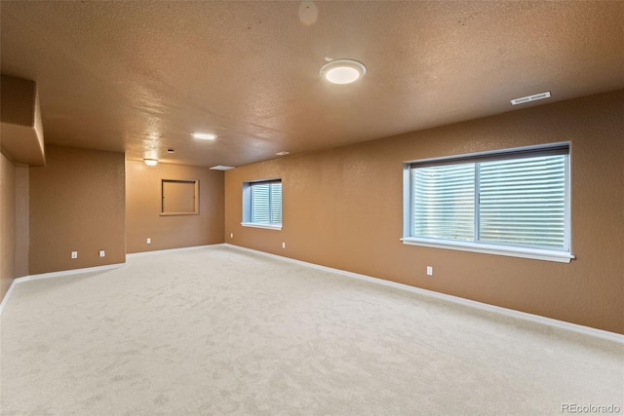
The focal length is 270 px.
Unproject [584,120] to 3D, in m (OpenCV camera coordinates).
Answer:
(2.55, -0.82, 2.55)

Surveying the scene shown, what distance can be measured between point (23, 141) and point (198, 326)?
2.47 m

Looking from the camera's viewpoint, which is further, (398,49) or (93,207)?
(93,207)

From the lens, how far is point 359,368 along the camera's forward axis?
6.68 ft

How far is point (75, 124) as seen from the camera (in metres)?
3.36

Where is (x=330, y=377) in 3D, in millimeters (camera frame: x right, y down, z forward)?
(128, 1203, 1934)

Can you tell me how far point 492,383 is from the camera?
1.87 m

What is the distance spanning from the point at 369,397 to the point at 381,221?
269cm

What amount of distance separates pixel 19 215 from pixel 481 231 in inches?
266

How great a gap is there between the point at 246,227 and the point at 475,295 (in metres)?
5.33

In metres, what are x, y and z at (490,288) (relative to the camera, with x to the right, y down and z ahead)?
(2.05, 0.93, 3.13)

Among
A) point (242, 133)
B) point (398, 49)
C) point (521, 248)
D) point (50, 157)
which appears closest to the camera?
point (398, 49)

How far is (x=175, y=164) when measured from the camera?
6809 millimetres

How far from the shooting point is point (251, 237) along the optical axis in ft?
22.7

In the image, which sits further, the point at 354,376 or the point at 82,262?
the point at 82,262

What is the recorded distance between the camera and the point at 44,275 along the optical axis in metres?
4.48

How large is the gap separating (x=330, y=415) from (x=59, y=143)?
5.59 metres

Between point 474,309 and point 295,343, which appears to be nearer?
point 295,343

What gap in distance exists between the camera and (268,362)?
2105mm

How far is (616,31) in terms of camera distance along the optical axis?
158cm

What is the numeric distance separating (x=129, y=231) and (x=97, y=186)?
63.7 inches

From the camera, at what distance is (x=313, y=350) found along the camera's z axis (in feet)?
7.52

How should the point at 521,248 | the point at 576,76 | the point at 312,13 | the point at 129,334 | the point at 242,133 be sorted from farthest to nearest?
1. the point at 242,133
2. the point at 521,248
3. the point at 129,334
4. the point at 576,76
5. the point at 312,13
